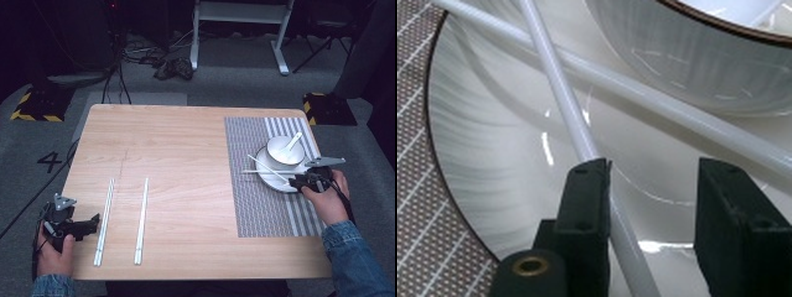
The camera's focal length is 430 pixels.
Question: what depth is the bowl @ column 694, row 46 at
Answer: 10.2 cm

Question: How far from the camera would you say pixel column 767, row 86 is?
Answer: 10.6 cm

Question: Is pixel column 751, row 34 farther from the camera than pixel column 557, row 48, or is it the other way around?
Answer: pixel column 557, row 48

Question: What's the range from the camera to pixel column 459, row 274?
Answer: 14.4 cm

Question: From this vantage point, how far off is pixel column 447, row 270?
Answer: 14.5 cm

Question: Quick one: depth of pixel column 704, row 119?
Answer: 12.8 cm

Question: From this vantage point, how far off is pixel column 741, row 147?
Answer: 12.5 cm

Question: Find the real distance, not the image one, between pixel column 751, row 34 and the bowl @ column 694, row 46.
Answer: 1.4 cm

